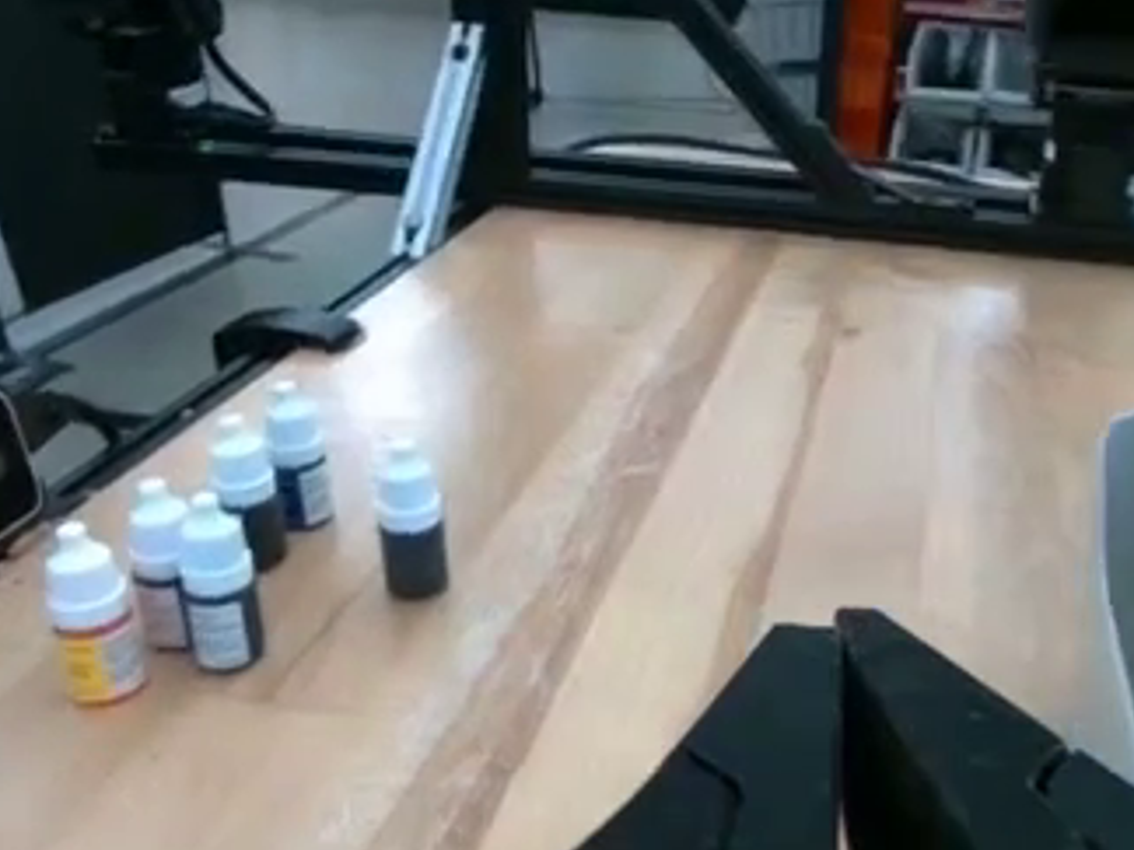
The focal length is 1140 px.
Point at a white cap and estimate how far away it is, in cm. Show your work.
Pixel: (411, 505)
Edges: (409, 442), (409, 533)
Span in pixels = 533 − 442 = 91 px
True span ≈ 2.6 cm
Depth = focal length × true span / span in pixels = 1140 × 2.6 / 91 = 32.6 cm
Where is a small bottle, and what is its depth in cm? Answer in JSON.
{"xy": [92, 606], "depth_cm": 28.1}
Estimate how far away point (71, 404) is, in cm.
40.7
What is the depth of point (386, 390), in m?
0.468
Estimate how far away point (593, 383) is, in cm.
48.3
